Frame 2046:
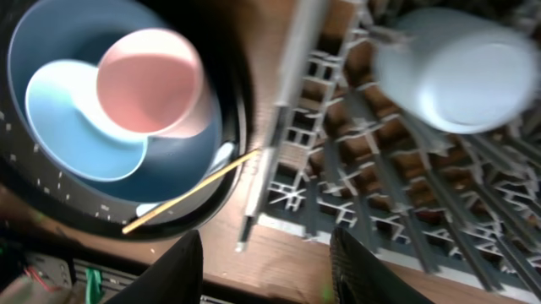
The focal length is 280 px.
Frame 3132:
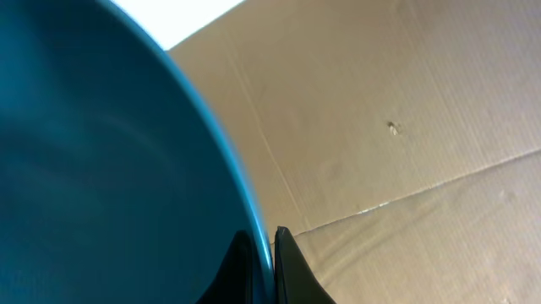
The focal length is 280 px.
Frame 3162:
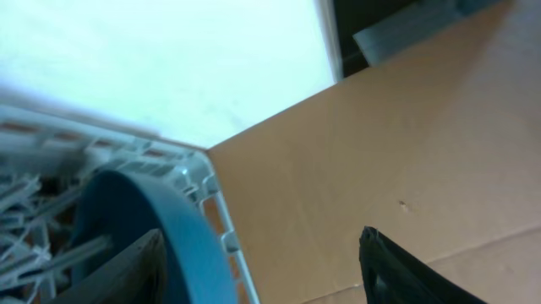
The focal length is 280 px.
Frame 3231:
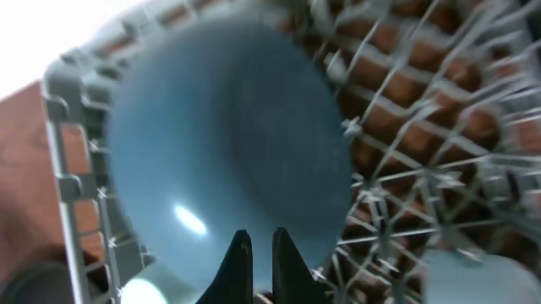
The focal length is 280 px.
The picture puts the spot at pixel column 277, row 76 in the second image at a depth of 0.455 m.
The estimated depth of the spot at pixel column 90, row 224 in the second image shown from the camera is 0.126 m.
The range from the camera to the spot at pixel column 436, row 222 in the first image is 0.299 m.
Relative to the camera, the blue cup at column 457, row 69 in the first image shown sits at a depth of 0.139 m.
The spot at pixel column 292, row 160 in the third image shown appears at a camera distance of 0.622 m.
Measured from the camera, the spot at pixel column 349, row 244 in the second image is 0.467 m away.
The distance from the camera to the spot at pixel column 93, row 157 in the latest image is 0.342 m.
